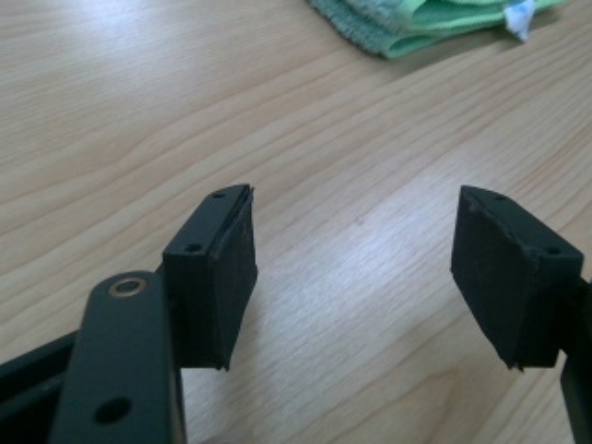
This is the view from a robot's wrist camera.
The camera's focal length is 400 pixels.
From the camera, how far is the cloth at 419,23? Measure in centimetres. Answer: I'd estimate 16.7cm.
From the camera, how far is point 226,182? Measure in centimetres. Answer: I'd estimate 14.1cm.
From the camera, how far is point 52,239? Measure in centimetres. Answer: I'd estimate 12.7cm.
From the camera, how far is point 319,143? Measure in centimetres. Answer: I'd estimate 15.2cm.
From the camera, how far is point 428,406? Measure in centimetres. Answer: I'd estimate 10.2cm.
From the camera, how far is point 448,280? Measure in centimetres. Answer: I'd estimate 12.2cm.
